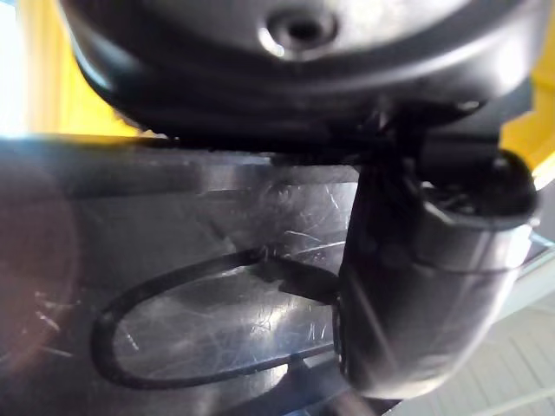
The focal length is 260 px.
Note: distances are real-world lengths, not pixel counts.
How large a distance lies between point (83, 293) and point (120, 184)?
3.4cm

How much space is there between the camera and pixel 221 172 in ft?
0.228

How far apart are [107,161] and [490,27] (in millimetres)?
72

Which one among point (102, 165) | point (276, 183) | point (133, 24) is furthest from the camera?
point (276, 183)

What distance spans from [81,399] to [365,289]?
107 millimetres

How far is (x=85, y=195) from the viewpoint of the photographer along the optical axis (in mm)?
60

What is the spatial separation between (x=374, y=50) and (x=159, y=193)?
55mm

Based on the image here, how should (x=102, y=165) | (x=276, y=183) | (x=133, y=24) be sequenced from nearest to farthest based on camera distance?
1. (x=133, y=24)
2. (x=102, y=165)
3. (x=276, y=183)

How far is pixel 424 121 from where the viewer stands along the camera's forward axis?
1.99 inches

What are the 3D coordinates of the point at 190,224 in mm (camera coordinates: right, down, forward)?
(-30, 0, 78)

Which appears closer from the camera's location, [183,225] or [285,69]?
[285,69]

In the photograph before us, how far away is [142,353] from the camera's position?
96 mm

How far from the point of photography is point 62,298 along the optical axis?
0.071 metres

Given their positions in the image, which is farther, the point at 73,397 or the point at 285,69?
the point at 73,397

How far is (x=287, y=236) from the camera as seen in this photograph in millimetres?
94

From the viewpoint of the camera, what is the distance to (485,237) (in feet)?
0.137

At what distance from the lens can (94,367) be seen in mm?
89

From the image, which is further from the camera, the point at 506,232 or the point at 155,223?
the point at 155,223

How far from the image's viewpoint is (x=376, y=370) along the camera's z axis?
0.240ft

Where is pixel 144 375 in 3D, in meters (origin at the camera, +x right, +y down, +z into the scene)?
(-0.056, 0.058, 0.101)

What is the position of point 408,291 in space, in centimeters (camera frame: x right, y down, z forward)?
(2.7, 1.6, 6.0)
